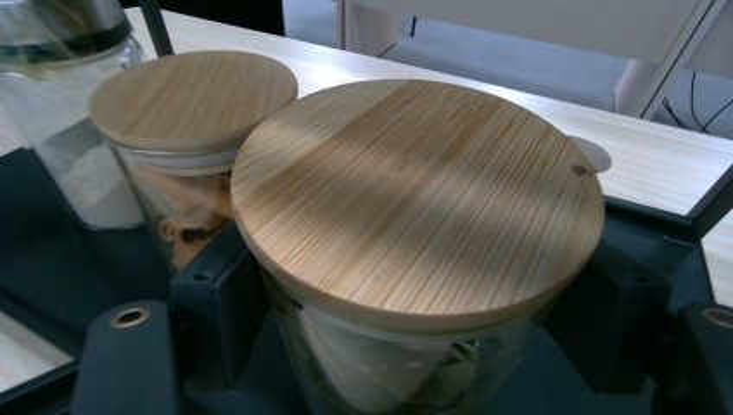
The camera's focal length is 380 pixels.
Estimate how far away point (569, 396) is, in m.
0.187
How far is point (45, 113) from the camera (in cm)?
19.1
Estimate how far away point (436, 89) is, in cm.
11.6
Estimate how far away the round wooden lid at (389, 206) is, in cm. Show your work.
Real size ~ 7.2 cm
Edge pixels: (234, 206), (602, 206)
Apparent size = 602 - 234 = 368 px
Distance from the camera = focal length * real size / apparent size = 380 * 7.2 / 368 = 7.4 cm
